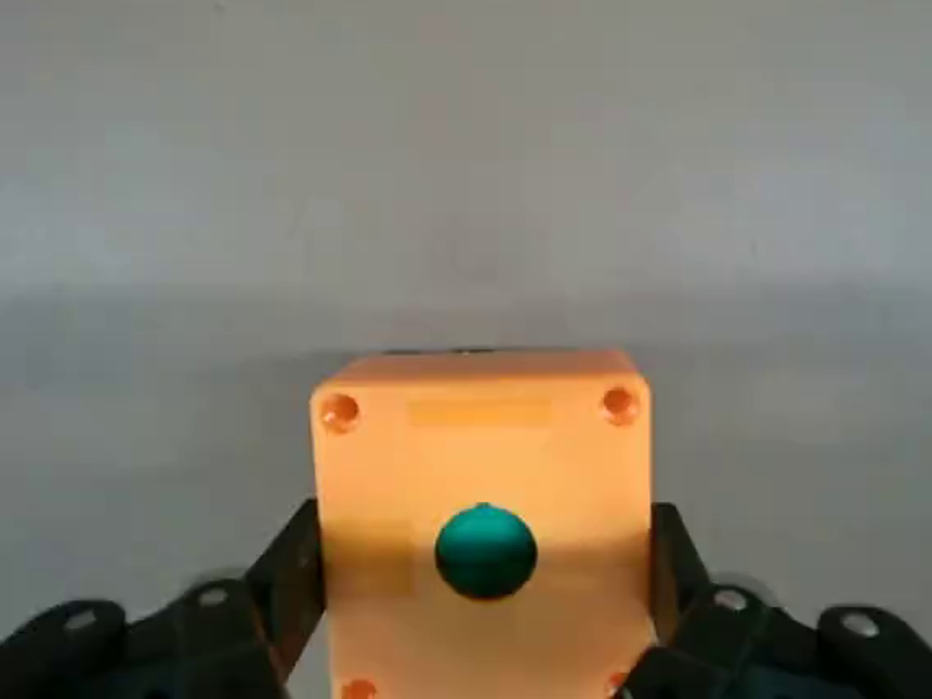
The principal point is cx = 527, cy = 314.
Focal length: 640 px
Using the camera's axis convention (x right, y up, z backward), give the vector in m that goes from the gripper's fingertips to the green button.
Answer:
(-0.001, -0.002, 0.016)
